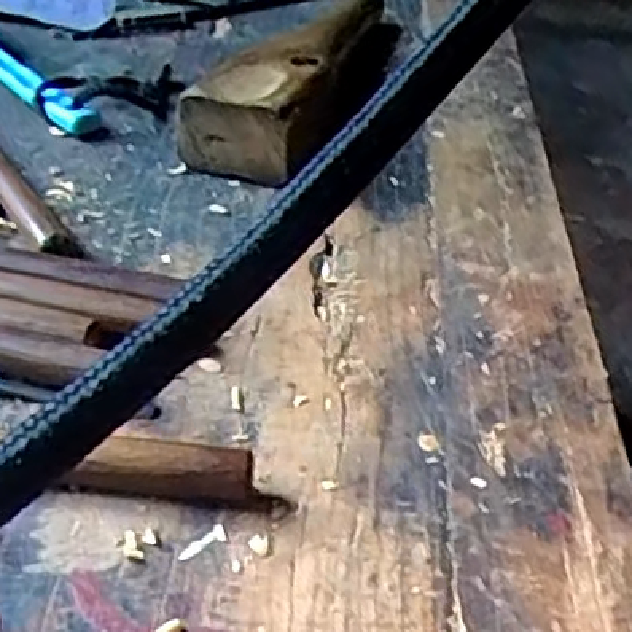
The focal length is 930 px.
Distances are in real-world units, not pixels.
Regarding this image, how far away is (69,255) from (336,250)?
13.1cm

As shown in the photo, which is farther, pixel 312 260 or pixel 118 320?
pixel 312 260

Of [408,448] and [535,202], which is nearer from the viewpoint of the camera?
[408,448]

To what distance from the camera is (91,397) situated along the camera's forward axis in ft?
1.165

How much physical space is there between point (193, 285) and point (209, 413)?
0.069 metres

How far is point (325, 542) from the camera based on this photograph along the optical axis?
31.7 centimetres

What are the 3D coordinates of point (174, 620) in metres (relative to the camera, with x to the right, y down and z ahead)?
(-0.044, 0.094, 0.284)

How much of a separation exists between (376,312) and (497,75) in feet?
1.023

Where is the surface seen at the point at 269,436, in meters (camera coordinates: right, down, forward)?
(-0.018, 0.046, 0.354)

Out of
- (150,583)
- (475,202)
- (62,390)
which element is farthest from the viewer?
(475,202)

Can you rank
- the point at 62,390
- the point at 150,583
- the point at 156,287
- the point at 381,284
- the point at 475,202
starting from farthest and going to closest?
the point at 475,202 > the point at 381,284 > the point at 156,287 > the point at 62,390 > the point at 150,583

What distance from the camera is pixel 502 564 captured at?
0.320m

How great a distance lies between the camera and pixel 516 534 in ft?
1.082

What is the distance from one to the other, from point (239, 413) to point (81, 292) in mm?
90

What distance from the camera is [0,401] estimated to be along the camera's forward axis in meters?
0.357

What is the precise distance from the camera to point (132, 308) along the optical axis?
15.21 inches

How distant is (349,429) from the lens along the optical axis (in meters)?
0.362

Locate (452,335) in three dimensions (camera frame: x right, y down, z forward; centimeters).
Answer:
(6.0, 0.8, 41.6)

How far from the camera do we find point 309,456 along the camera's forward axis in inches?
13.72

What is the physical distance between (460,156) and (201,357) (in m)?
0.249

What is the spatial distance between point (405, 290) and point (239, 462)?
0.153 m

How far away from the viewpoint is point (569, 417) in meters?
0.382

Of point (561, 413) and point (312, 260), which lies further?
point (312, 260)
